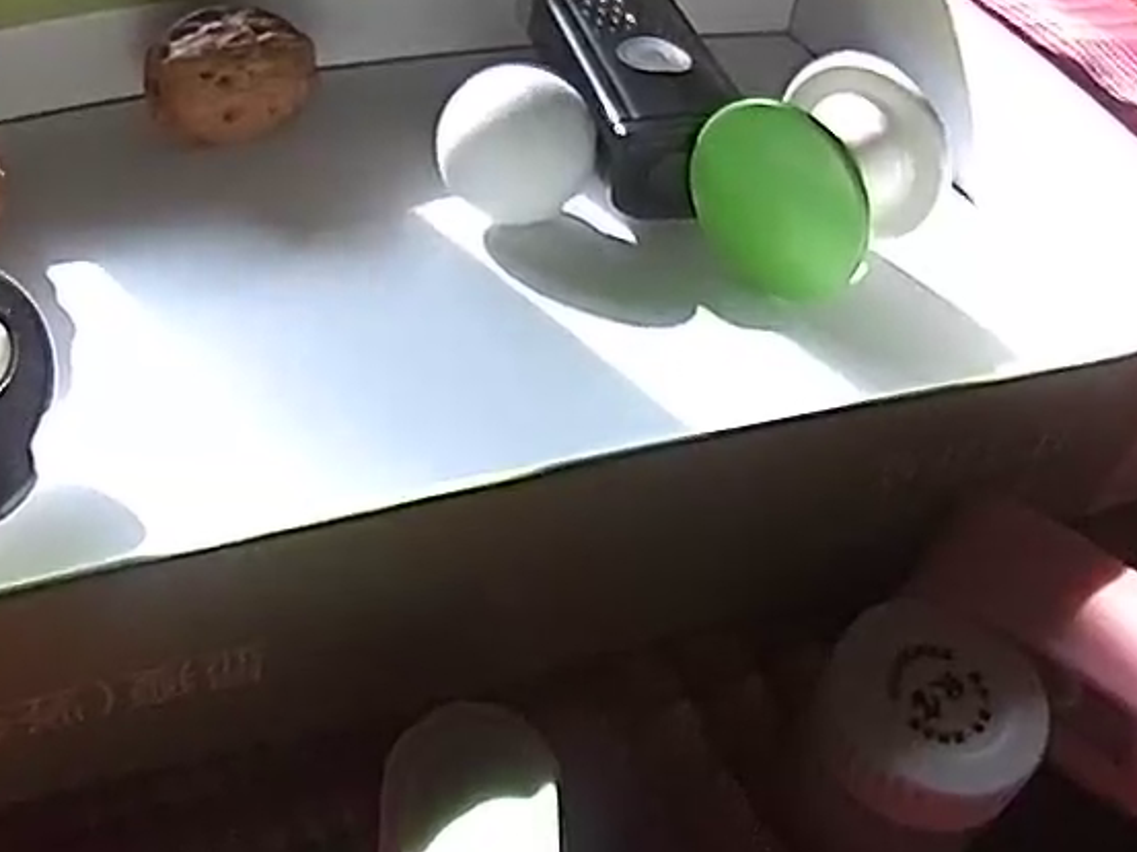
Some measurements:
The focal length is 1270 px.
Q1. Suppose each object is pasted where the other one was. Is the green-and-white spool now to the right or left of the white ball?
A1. left

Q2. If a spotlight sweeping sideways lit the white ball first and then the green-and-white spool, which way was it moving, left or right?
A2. right

